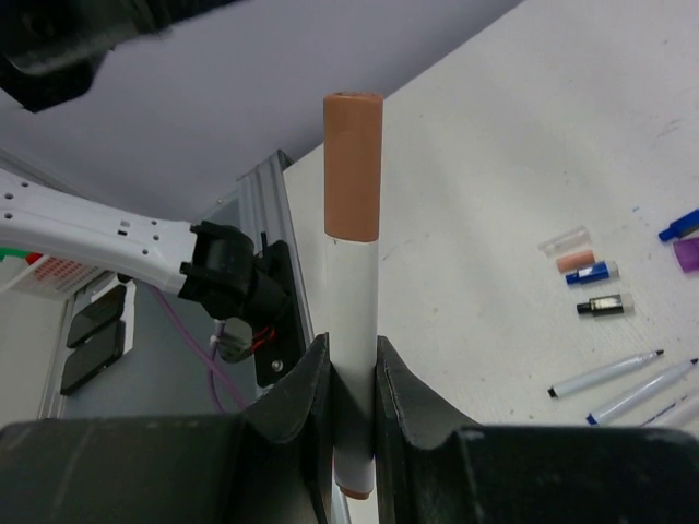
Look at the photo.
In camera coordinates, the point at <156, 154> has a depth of 66.3 cm.
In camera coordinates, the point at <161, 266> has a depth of 41.1 cm.
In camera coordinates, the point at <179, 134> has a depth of 64.7 cm.
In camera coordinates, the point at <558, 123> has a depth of 45.4 cm.
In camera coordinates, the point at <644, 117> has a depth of 40.6 cm.
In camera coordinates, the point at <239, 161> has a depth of 70.8 cm.
